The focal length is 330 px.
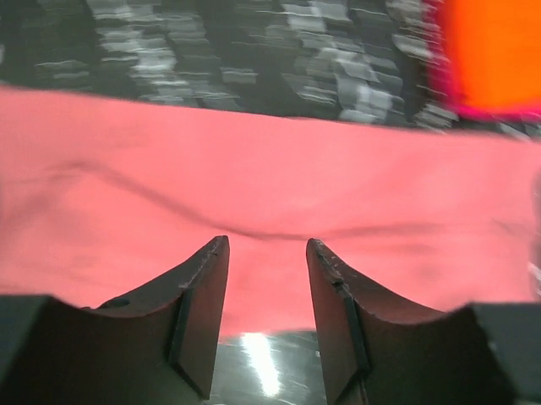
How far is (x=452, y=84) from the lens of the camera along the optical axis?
385 mm

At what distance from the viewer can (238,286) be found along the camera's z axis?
1.060ft

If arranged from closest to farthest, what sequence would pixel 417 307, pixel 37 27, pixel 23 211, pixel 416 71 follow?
pixel 417 307 < pixel 23 211 < pixel 37 27 < pixel 416 71

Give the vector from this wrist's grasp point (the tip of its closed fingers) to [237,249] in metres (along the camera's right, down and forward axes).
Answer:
(-0.031, 0.024, 0.175)

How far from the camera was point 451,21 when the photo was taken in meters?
0.376

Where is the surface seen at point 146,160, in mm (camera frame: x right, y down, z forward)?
(-115, -41, 302)

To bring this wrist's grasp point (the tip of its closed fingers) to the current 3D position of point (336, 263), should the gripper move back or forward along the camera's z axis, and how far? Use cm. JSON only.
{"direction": "back", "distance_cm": 3.8}

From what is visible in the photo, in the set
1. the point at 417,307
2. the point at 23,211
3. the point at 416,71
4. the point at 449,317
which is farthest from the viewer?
the point at 416,71

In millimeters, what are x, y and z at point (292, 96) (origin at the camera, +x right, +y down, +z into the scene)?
(22, -118, 357)

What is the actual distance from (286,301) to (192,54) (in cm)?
26.7

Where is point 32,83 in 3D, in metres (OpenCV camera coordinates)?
(-0.209, -0.107, 0.285)

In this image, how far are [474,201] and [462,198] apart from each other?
0.020m

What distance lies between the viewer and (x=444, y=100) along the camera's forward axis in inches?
15.90

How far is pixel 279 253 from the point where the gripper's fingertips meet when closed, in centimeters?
19.0

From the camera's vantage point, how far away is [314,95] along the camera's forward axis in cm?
36.5

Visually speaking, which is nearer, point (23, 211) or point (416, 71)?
point (23, 211)

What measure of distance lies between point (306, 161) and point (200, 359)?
0.924 feet

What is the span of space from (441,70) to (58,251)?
0.452 m

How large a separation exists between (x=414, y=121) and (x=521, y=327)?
1.364ft

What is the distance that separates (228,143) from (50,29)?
0.610ft

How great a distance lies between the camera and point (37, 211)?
10.72 inches

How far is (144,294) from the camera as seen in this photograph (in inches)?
3.27

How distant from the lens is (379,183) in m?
0.383

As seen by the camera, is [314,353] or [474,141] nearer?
[314,353]

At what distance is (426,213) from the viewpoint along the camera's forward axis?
0.396m

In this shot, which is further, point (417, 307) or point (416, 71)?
point (416, 71)

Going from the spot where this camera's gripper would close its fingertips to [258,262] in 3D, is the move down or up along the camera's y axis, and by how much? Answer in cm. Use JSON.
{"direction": "down", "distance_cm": 3.8}
